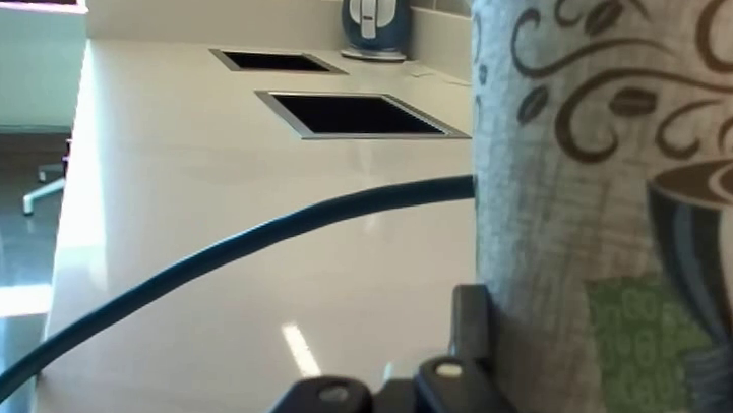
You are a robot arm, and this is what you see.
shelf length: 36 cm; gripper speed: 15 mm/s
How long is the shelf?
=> The shelf is 36 cm long.
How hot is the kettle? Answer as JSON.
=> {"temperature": null, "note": "can't tell from the photo"}
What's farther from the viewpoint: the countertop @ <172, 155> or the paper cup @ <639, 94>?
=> the countertop
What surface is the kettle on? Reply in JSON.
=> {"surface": "white countertop"}
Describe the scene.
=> A long, pale, glossy countertop has two dark rectangular openings with metal frames, and a blue and white kettle stands at the far end. A dark cable curves across the foreground. On the right, a large cup-like object with a coffee-themed print is very close to the camera, with dark gripper parts at the bottom.
